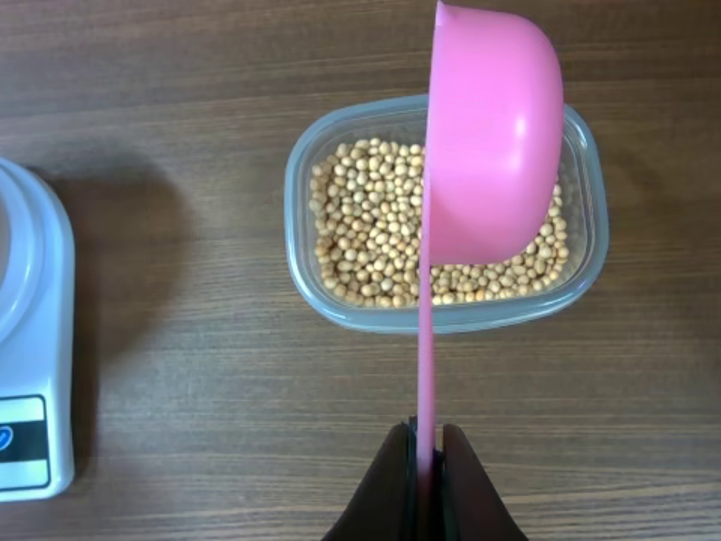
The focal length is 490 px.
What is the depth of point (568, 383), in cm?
29.8
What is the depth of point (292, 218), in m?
0.247
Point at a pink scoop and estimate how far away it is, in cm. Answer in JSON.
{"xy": [494, 122], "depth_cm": 11.4}
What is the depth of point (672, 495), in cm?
28.5
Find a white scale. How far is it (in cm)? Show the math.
Pixel: (14, 355)
Endpoints: (12, 164), (12, 499)
Apparent span = 499 - 164 = 335 px
Actual span ~ 20.7 cm
Distance from the camera = focal length * actual span / apparent span = 490 * 20.7 / 335 = 30.3 cm
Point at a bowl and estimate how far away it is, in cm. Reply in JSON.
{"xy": [391, 119], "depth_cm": 25.9}
